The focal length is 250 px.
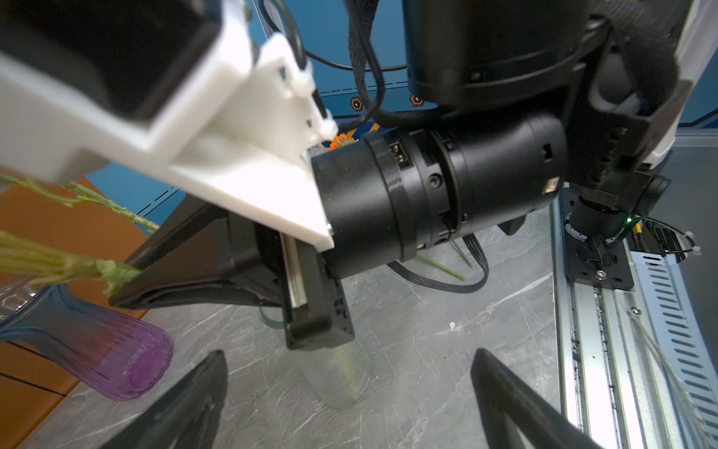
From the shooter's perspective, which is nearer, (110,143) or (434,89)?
(110,143)

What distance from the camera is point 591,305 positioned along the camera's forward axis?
342 mm

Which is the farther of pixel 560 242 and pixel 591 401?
pixel 560 242

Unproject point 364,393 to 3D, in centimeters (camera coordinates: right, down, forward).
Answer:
(2.0, 21.8, 33.8)

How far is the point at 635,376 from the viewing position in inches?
11.14

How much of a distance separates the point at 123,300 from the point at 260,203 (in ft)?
0.32

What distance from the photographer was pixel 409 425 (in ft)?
0.99

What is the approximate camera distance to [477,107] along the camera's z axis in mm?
86

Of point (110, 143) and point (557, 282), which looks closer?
point (110, 143)

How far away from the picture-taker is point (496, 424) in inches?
3.22

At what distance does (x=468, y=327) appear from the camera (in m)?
0.36

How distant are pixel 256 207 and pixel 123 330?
19.57 inches

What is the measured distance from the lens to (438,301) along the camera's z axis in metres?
0.40

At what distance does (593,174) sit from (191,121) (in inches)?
6.36

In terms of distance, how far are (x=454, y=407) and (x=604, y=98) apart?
324mm

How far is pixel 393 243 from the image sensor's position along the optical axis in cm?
10.5

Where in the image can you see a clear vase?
[342,381]

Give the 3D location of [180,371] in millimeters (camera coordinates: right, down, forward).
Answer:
(-288, 241, 428)
